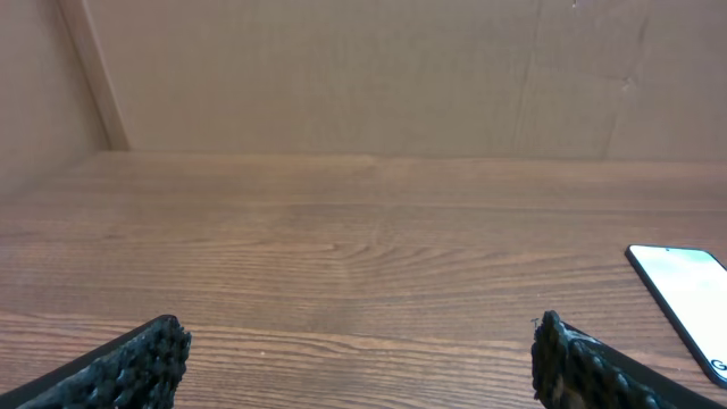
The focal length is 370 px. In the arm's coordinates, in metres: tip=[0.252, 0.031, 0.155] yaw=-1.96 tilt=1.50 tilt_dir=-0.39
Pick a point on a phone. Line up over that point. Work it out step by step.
Phone: at (682, 292)
Going straight down, the gripper lands: below the image
Gap right in the image: about 0.280 m
Gap up in the image: about 0.176 m
Image right, in the arm's axes = (cos(yaw), sin(yaw)) = (cos(-1.96), sin(-1.96)) = (-0.379, -0.925)
Image up, in the arm's axes = (-sin(yaw), cos(yaw)) = (0.925, -0.379)
Move = gap right * image right + gap up * image up = 0.280 * (-0.379, -0.925) + 0.176 * (0.925, -0.379) = (0.057, -0.326) m
New position = tip + move = (0.252, 0.031) + (0.057, -0.326) = (0.309, -0.295) m
Length of the move = sqrt(0.057^2 + (-0.326)^2) = 0.331 m
Lined up to begin with (within 0.02 m)? 0.331 >= 0.02, so no
